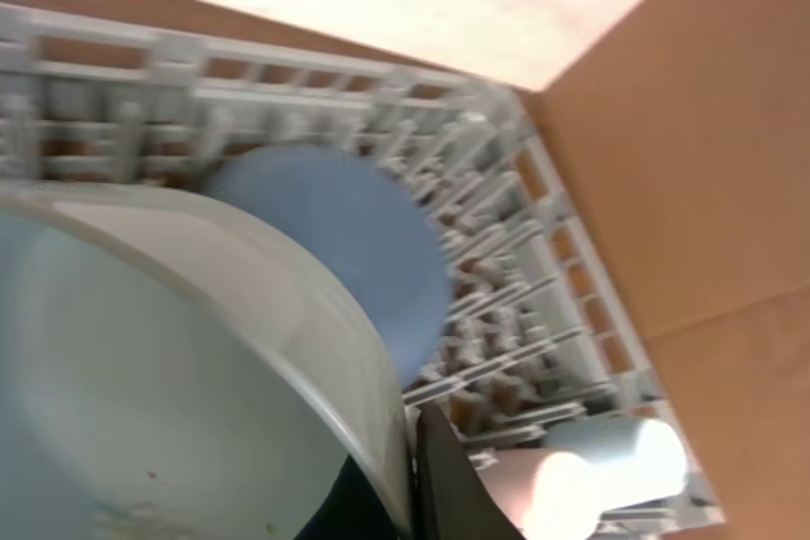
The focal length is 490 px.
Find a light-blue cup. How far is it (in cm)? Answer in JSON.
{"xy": [314, 189], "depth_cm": 32.3}
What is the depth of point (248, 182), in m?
0.304
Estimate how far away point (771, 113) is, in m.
0.526
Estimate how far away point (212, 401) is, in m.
0.126
